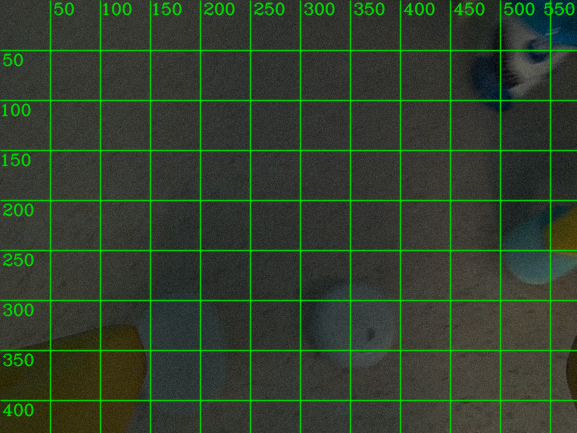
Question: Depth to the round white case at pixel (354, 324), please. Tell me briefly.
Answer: 23.7 centimetres or so.

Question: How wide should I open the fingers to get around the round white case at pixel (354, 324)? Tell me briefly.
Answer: About 5.0 centimetres.

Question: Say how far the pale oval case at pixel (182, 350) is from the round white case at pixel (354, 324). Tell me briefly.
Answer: That's roughly 9.0 centimetres.

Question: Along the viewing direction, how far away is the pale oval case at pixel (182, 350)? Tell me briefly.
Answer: 20.7 centimetres, roughly.

